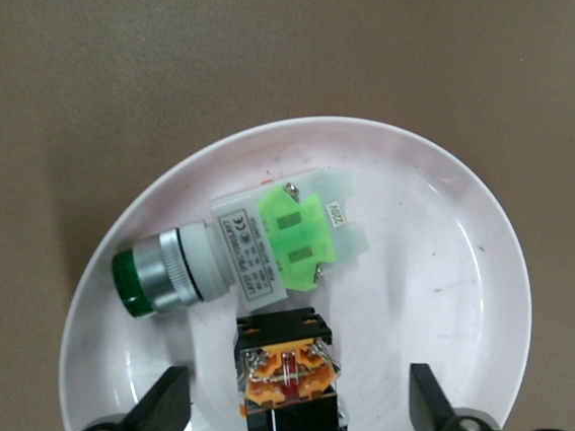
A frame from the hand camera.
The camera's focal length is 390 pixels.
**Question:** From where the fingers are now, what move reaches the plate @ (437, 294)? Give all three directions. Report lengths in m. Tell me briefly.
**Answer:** Approximately 0.061m to the right, 0.030m up and 0.017m forward.

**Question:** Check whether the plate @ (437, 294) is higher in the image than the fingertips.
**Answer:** Yes.

